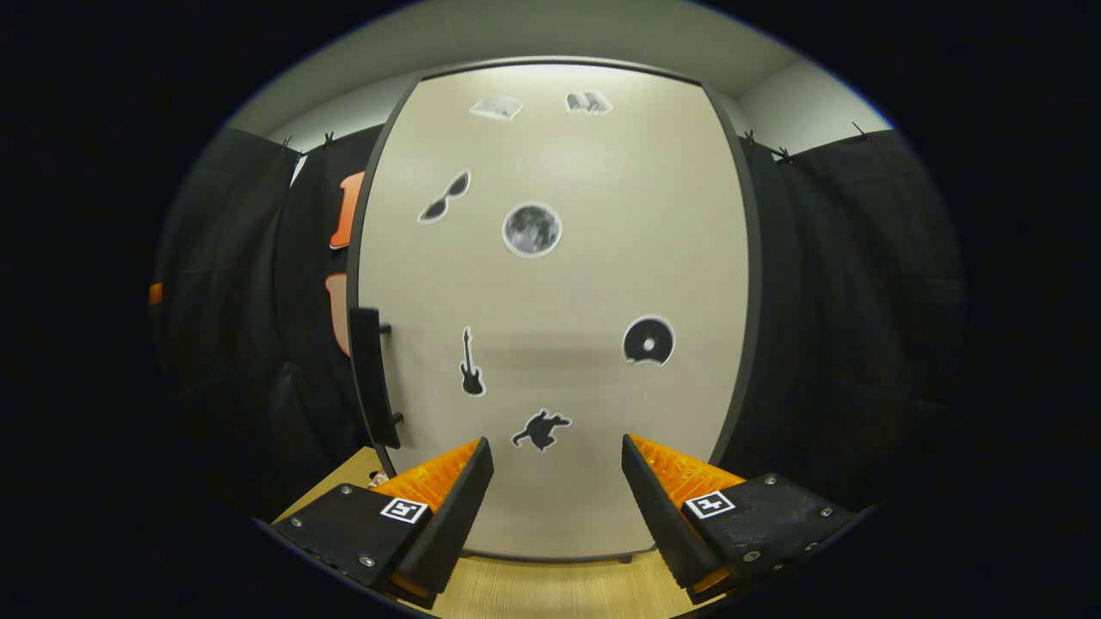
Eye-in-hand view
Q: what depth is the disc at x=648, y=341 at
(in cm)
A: Maybe 23 cm.
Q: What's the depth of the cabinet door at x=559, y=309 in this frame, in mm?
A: The depth is 225 mm.
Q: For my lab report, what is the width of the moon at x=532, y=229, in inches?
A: It's about 2 in across.
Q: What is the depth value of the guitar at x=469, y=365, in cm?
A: It's roughly 23 cm from the lens.
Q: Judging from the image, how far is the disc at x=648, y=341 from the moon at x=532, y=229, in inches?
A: That's roughly 6 in.
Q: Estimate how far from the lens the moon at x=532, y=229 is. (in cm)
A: 22 cm from the camera.
